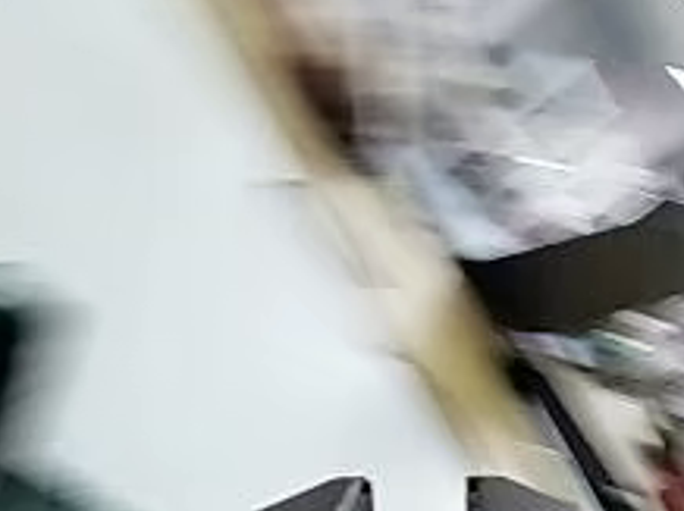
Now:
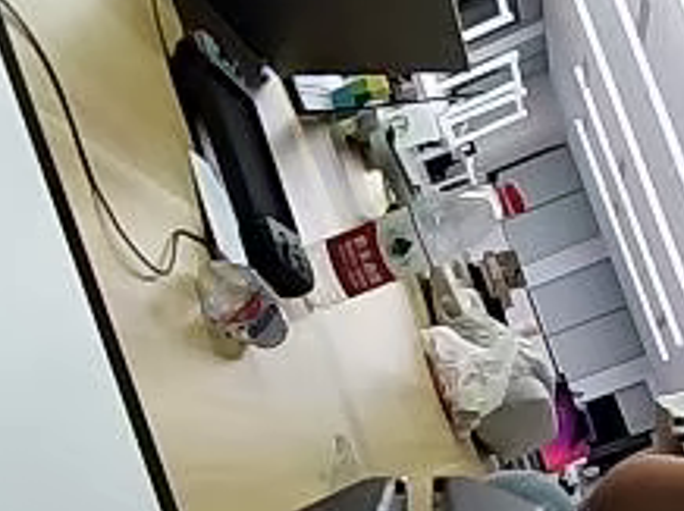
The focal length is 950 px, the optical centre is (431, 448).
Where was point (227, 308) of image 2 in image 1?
out of view
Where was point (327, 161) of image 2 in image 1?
[606, 408]
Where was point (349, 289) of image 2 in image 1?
out of view
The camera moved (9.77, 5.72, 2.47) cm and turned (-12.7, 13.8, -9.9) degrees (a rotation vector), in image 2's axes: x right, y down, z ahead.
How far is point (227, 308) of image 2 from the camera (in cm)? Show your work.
Same point in image 1: out of view, so can't triangulate
Depth by eye ≈ 59.7 cm
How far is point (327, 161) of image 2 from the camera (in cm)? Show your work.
Same point in image 1: (606, 408)
Lens distortion: small
With the camera's turn undone = (606, 408) rotated by (12.7, -13.8, 9.9) degrees = (400, 206)
Disparity in x = 400 - 327 = 73 px
Pixels from centre = 400 - 431 = -31 px
Depth = (focal length · move right - pixels from centre · move ahead) / disparity = (950 · 9.77 - (-31) · 2.47) / 73 = (9281.5 - (-76.57)) / 73 = 9358.07 / 73 = 128.2 cm
